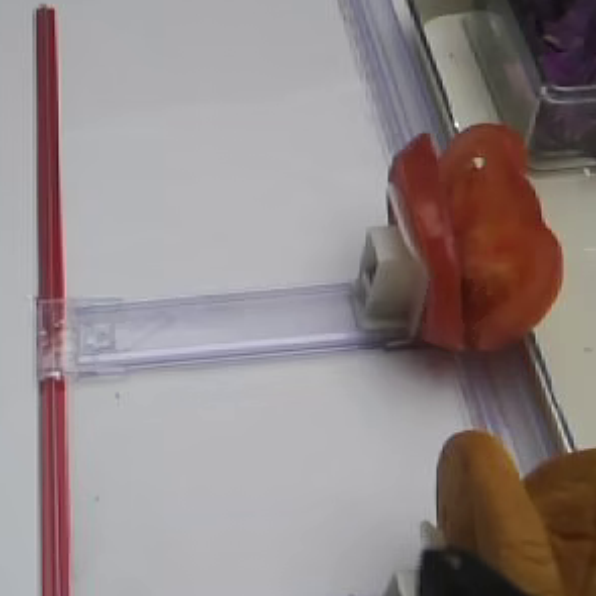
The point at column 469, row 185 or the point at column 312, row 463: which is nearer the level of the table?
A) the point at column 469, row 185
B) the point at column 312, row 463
B) the point at column 312, row 463
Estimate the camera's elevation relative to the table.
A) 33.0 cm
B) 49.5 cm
A) 33.0 cm
